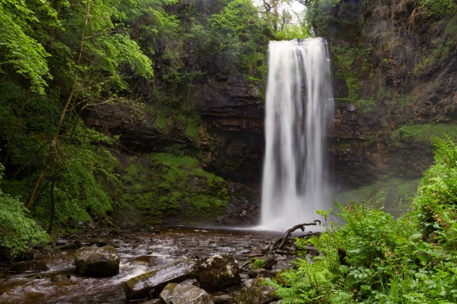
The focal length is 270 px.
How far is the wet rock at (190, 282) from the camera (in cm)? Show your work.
Edges: (179, 283), (199, 285)
Actual span ≈ 36.9 cm
Span in pixels = √((199 - 179)² + (285 - 283)²) = 20 px
Distance = focal length × actual span / span in pixels = 270 × 36.9 / 20 = 498.1 cm
